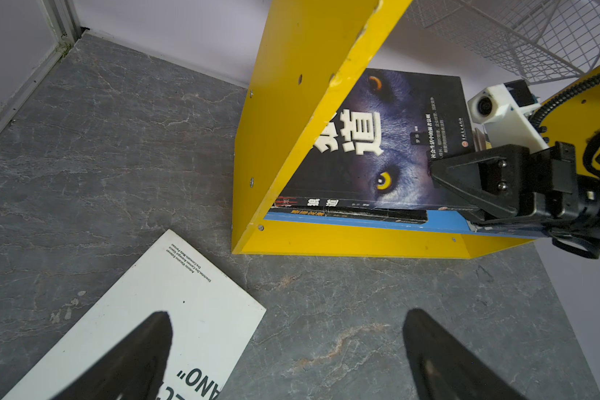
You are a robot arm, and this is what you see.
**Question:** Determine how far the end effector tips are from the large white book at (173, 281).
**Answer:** 23.2 cm

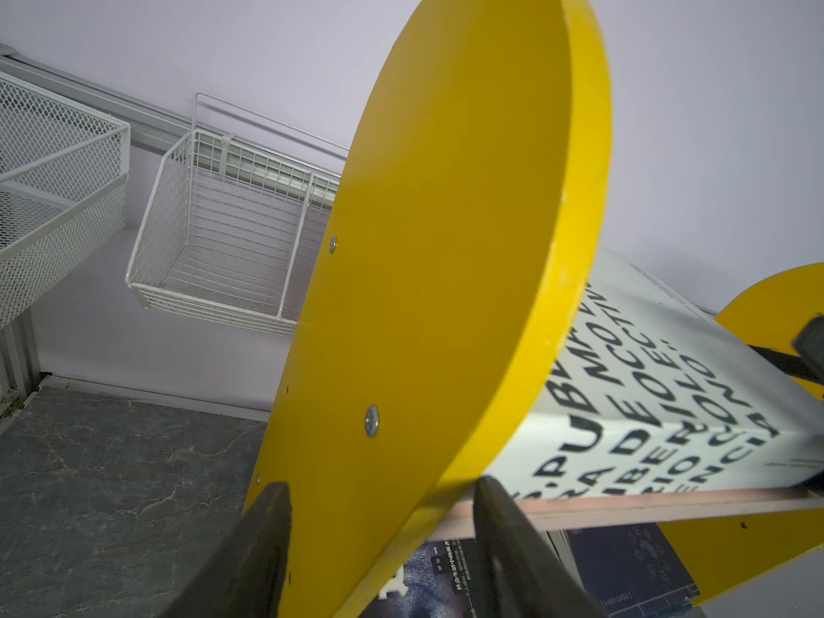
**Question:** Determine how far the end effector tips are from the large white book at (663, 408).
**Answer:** 10.2 cm

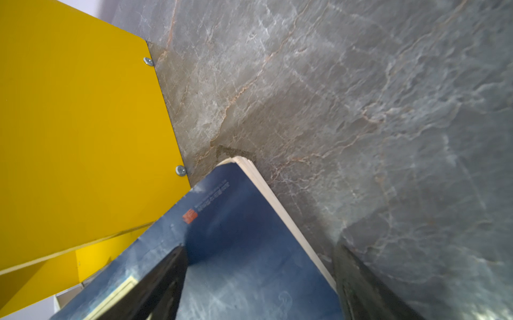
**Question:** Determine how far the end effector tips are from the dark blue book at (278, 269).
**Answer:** 1.4 cm

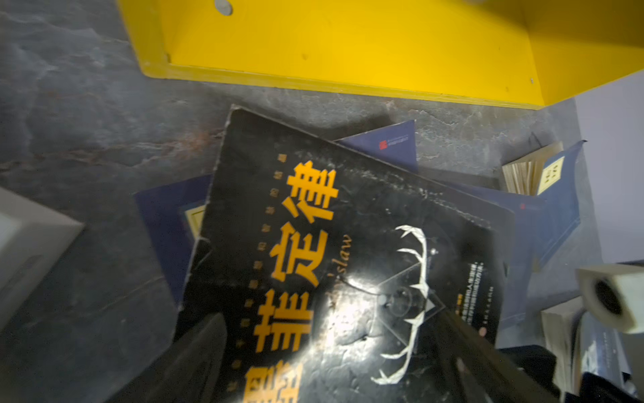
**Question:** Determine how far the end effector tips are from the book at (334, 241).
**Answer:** 3.9 cm

